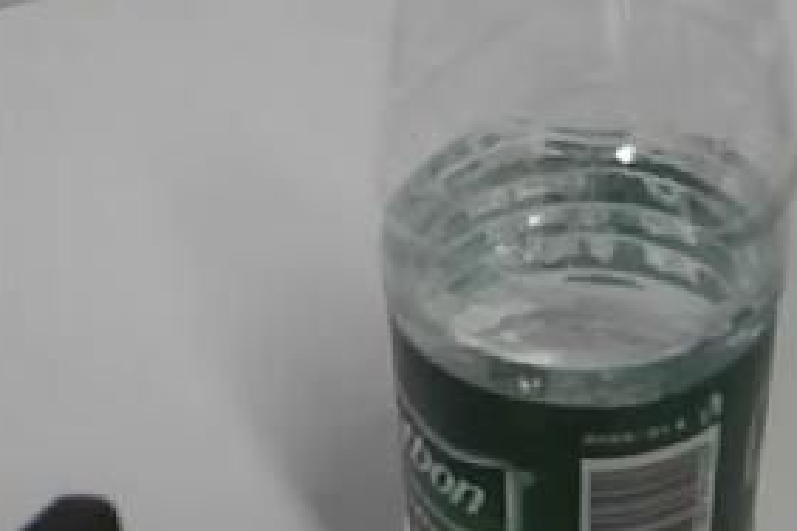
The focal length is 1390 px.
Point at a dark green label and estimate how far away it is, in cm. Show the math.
Position in the image: (583, 526)
Edges: (409, 487), (757, 485)
Size in pixels = √((757 - 409)² + (487 - 485)²) = 348 px
Real size ≈ 5.4 cm
Distance from the camera = focal length × real size / size in pixels = 1390 × 5.4 / 348 = 21.6 cm
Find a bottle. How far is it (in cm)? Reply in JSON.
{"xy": [589, 125], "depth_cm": 18.3}
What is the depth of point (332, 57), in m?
0.428
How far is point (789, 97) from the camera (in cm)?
39.4
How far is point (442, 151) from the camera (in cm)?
19.2
